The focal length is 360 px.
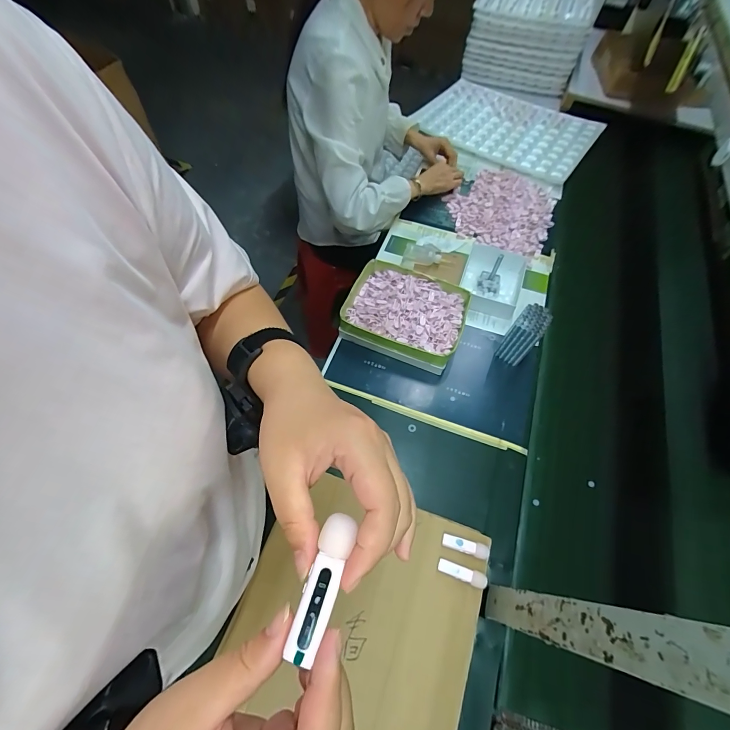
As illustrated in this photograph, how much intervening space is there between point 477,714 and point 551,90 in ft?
5.060

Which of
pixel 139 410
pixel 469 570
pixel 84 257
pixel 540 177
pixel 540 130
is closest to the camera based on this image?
pixel 84 257

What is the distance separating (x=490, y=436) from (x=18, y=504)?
62.3cm

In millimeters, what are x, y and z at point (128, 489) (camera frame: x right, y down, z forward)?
(-130, 68, 195)

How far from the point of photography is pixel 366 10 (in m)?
0.706

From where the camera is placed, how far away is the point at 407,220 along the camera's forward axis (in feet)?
3.033

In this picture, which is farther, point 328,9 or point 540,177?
point 540,177

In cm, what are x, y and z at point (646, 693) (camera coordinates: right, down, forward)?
(40.1, 46.8, 50.8)

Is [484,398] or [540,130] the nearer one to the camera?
[484,398]

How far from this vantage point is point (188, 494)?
0.748 feet

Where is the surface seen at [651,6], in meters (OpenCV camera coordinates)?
(0.867, -1.084, 1.078)

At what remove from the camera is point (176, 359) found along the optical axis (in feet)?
0.739

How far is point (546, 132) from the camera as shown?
1.062 m

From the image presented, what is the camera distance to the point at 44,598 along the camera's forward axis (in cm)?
16.3

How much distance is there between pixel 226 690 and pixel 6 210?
22.5cm

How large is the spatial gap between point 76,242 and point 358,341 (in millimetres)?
562

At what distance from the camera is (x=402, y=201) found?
2.870 ft

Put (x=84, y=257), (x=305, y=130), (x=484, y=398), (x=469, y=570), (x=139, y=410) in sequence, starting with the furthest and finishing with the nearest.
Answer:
(x=305, y=130) > (x=484, y=398) > (x=469, y=570) > (x=139, y=410) > (x=84, y=257)

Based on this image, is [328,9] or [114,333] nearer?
[114,333]

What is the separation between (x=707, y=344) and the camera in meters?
0.851

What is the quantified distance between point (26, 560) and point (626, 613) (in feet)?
1.226

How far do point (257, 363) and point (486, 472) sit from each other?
48.6 cm

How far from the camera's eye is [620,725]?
0.482 meters
